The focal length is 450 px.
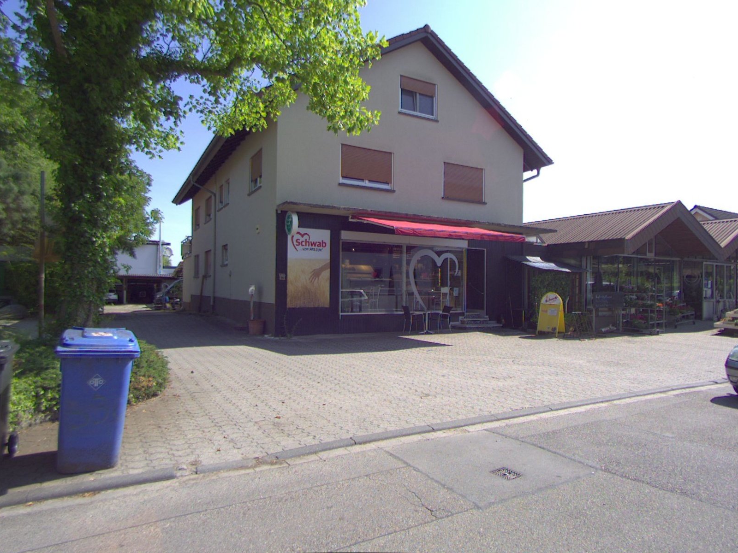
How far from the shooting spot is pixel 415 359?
9.58 m

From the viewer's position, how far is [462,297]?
17684mm

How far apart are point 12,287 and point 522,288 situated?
19444 mm

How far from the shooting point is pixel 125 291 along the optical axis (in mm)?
46805

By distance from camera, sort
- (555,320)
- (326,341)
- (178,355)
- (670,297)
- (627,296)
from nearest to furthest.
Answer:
(178,355)
(326,341)
(555,320)
(627,296)
(670,297)

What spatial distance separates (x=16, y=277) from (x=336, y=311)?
1241cm

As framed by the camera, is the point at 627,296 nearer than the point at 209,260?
Yes

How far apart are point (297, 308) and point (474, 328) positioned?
5.97 m

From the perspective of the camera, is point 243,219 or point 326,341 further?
point 243,219

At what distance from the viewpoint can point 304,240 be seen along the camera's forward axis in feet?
44.0

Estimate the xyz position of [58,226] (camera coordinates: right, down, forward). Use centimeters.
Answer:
(-486, -75, 698)

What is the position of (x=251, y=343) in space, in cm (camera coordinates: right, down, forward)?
(-291, 159, 1114)

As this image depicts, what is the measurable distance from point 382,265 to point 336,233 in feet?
24.0

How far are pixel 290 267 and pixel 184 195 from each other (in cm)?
1575

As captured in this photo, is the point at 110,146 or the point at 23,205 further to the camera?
the point at 23,205

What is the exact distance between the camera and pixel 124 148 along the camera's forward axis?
650cm

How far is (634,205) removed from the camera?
18.6 metres

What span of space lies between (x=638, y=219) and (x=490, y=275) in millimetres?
5670

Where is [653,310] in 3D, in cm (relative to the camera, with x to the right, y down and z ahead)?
(1194, 139, 1941)

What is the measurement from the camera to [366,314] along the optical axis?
14.5 meters

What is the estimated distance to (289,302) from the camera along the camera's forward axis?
43.2ft

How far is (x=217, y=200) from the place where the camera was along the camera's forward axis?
803 inches

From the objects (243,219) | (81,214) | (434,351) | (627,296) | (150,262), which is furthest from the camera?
(150,262)
